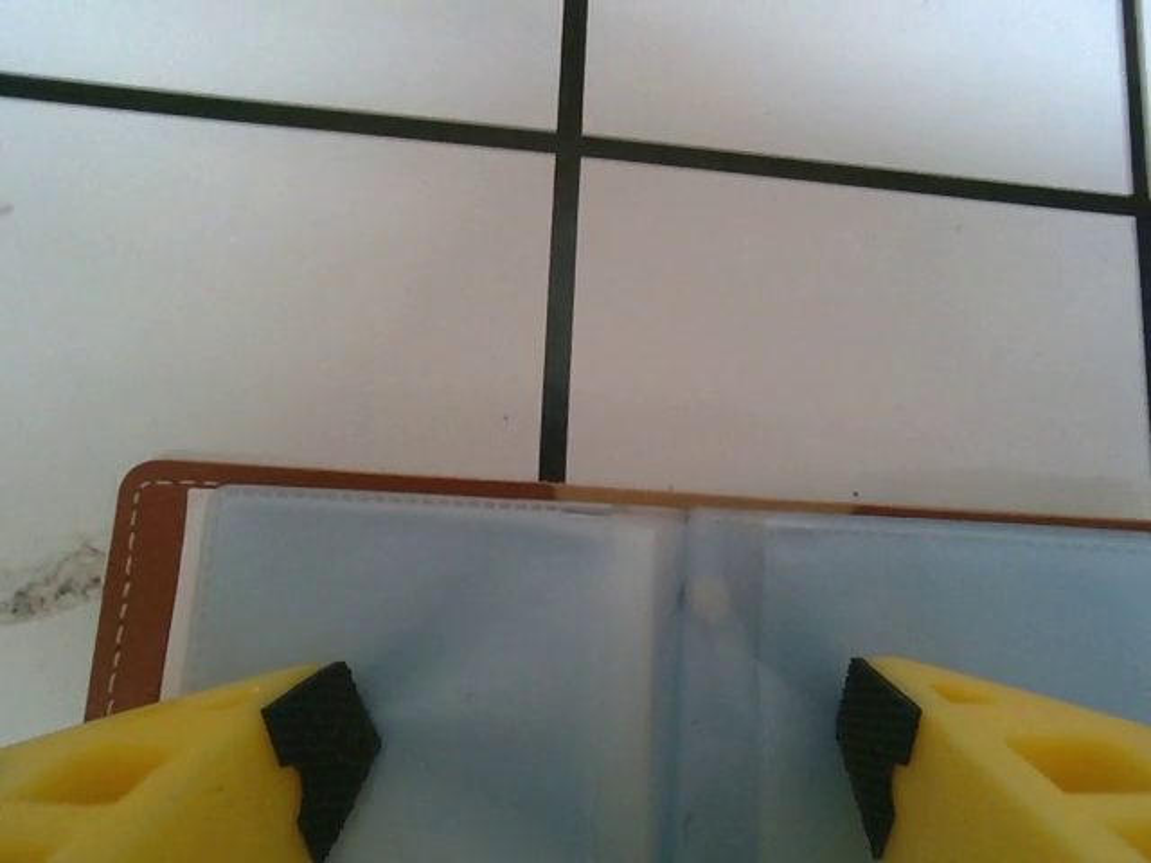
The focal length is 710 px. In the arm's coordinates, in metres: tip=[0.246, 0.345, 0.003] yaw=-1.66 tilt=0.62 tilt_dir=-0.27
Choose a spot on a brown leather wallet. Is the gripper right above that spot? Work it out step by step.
Brown leather wallet: at (146, 549)
Spot straight below the gripper: (590, 701)
Error right in the picture ≈ -0.055 m
Error up in the picture ≈ 0.020 m
Picture right, in the arm's axes = (cos(yaw), sin(yaw)) = (cos(-1.66), sin(-1.66)) = (-0.089, -0.996)
Picture up, in the arm's axes = (-sin(yaw), cos(yaw)) = (0.996, -0.089)
Move = error right * picture right + error up * picture up = -0.055 * (-0.089, -0.996) + 0.020 * (0.996, -0.089) = (0.025, 0.053) m
Goal = tip + move = (0.246, 0.345) + (0.025, 0.053) = (0.271, 0.398) m
Length of the move = sqrt(0.025^2 + 0.053^2) = 0.059 m
Lined up (within 0.02 m)? 0.059 >= 0.02, so no
